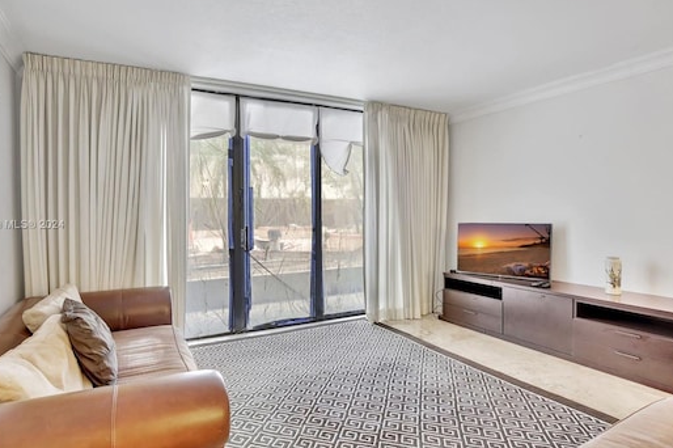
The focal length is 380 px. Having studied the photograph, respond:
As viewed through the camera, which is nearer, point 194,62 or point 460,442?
point 460,442

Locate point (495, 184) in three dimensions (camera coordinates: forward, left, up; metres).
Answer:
(4.48, -1.81, 0.46)

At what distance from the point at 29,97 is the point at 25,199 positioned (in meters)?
0.77

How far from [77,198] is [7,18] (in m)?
1.27

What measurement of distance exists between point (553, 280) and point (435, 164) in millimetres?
1834

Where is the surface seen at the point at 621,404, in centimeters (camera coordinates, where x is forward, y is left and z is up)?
(256, -183, -116)

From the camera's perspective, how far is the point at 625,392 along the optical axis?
8.97 feet

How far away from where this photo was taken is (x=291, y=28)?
2.57 meters

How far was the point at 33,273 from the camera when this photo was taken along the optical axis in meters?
2.76

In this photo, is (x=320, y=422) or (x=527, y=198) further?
(x=527, y=198)

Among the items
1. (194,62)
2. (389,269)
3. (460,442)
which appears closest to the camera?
(460,442)

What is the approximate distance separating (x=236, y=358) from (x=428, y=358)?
166 cm

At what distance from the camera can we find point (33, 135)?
2.76 meters

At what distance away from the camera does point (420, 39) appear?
2.81m

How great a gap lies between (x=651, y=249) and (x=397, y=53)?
2623mm

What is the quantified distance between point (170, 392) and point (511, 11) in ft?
9.10

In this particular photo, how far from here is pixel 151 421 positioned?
1.12m

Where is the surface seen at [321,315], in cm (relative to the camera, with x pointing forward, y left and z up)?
(440, 19, -106)

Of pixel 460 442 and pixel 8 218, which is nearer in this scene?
pixel 460 442

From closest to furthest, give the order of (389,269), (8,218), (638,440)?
(638,440), (8,218), (389,269)

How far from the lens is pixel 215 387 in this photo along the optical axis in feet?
4.13

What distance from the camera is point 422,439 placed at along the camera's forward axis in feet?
6.94

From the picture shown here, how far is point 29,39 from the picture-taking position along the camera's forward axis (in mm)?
2579
